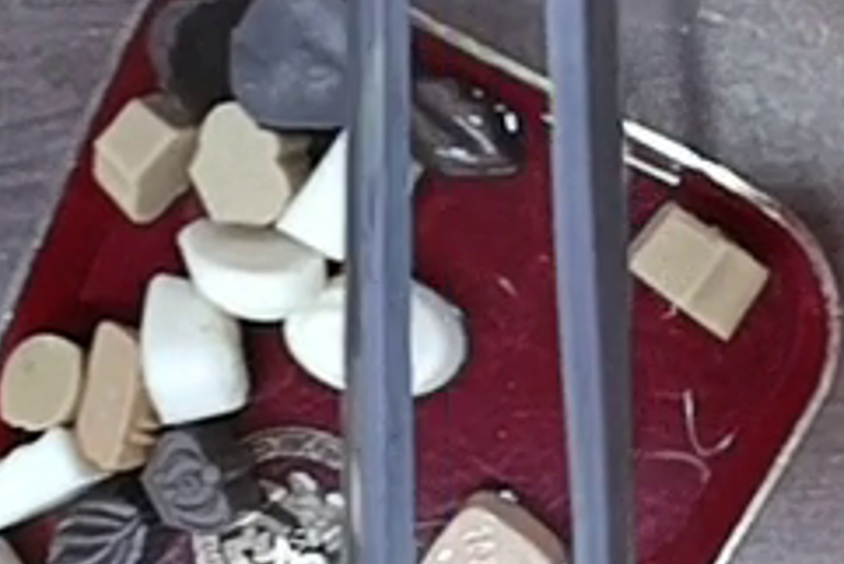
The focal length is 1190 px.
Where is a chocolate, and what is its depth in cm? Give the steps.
Position in the image: (243, 274)
Edge pixels: (246, 320), (257, 233)
Apparent size = √((257 - 246)² + (320 - 233)²) = 88 px
Actual size ≈ 1.8 cm
Distance from the camera = focal length × actual size / apparent size = 1190 × 1.8 / 88 = 24.3 cm
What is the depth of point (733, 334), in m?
0.240
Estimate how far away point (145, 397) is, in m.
0.256
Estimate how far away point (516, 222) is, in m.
0.252
